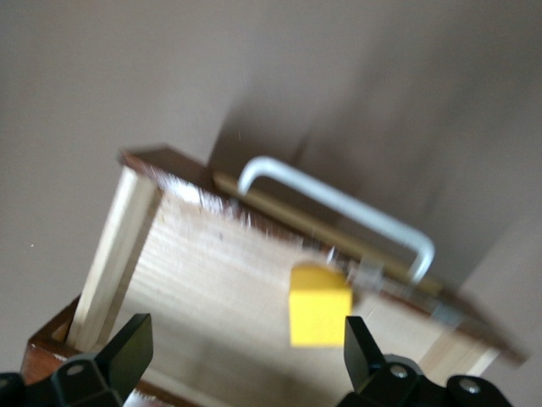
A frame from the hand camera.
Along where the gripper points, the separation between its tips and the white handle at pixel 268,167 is 10.0cm.
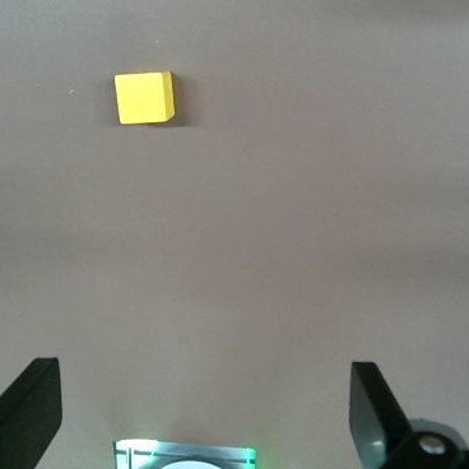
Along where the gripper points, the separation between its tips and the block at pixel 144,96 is 35.6cm.
